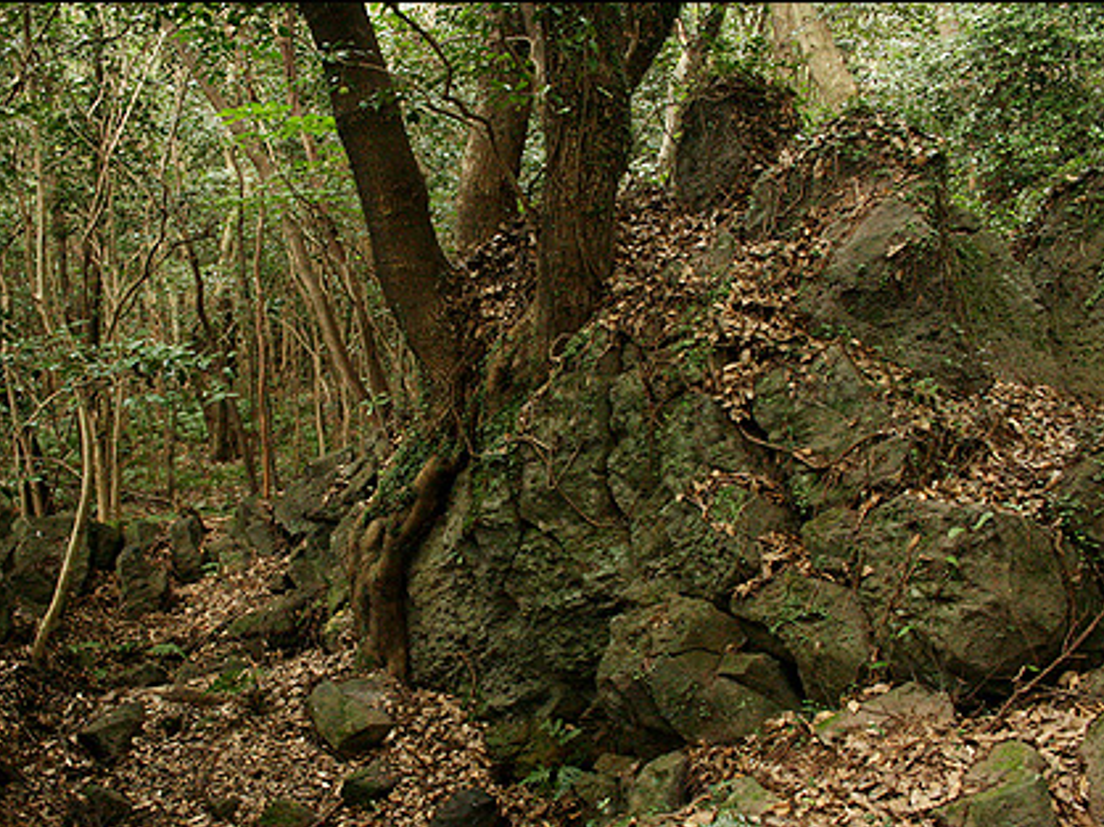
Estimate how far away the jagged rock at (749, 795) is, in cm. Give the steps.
Edges: (722, 798), (779, 798)
True size ≈ 29.0 cm
Apparent size = 779 - 722 = 57 px
Focal length ≈ 840 px
Distance = focal length · true size / apparent size = 840 · 29.0 / 57 = 427.4 cm
